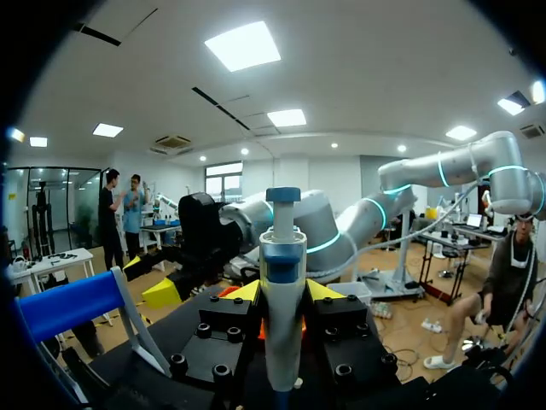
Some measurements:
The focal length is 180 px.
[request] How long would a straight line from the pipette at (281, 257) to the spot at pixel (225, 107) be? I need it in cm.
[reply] roughly 297.6 centimetres
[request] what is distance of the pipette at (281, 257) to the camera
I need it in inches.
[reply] roughly 3.5 inches
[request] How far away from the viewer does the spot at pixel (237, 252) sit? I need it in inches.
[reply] roughly 11.4 inches
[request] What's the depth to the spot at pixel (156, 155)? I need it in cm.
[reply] roughly 407.6 centimetres
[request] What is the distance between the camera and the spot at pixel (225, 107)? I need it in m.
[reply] roughly 2.381 metres
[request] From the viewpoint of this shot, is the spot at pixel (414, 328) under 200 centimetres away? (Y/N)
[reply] Y
